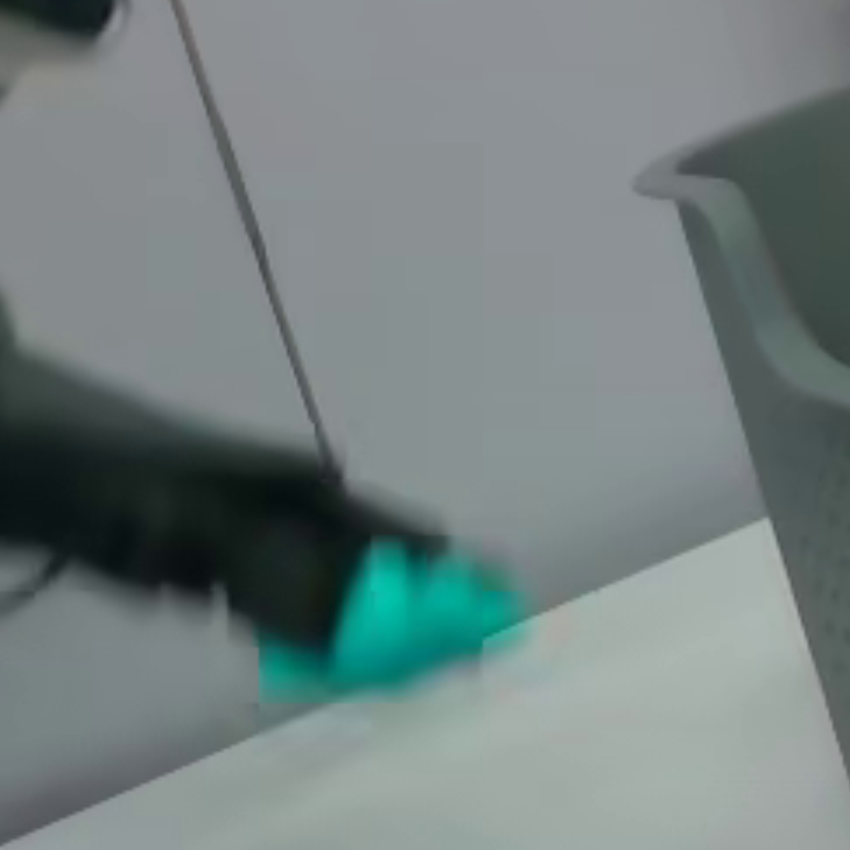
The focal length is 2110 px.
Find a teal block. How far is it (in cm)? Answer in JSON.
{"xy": [383, 613], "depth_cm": 46.7}
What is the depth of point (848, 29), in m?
0.84
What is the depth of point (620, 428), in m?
0.88
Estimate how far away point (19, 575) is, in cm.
83.0
